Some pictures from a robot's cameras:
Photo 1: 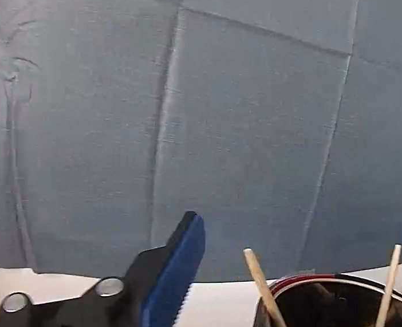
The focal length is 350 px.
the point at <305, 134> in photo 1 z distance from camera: 15.5 in.
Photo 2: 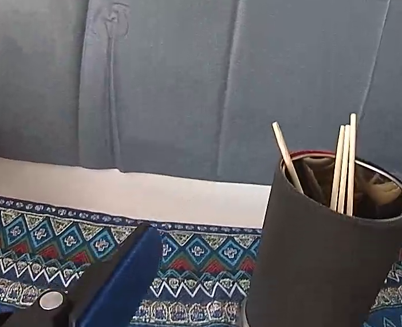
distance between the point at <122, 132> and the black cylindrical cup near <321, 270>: 13.9 in.
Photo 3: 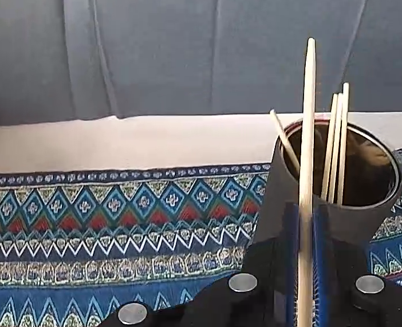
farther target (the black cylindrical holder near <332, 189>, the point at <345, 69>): The point at <345, 69>.
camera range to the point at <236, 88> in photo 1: 14.1 in.
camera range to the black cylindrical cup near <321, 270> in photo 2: 8.3 in.
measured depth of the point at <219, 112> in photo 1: 14.3 in.
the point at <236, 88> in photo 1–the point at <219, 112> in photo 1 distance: 1.2 in.
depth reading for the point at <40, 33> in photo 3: 16.5 in.
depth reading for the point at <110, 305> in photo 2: 3.3 in.
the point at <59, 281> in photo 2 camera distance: 12.7 in.
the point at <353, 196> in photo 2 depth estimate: 10.9 in.
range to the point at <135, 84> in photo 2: 18.1 in.
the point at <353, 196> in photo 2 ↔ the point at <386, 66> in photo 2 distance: 10.5 in.
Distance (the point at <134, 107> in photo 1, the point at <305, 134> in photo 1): 7.6 in.
